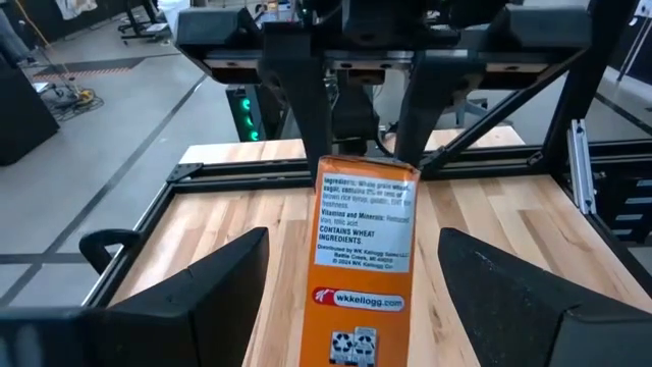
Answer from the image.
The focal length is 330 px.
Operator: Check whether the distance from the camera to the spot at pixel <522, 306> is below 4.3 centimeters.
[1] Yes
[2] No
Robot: 2
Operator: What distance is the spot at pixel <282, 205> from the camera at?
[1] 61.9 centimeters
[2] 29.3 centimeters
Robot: 1
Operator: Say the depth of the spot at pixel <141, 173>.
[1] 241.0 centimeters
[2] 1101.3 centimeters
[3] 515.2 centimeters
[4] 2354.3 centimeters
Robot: 1
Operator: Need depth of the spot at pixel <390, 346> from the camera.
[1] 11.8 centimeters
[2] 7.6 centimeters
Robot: 1
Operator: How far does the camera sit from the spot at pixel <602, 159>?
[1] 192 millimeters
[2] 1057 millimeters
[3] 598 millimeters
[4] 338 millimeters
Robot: 3
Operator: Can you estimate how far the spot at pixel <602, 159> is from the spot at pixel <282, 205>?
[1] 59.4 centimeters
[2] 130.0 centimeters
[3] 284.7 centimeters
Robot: 1
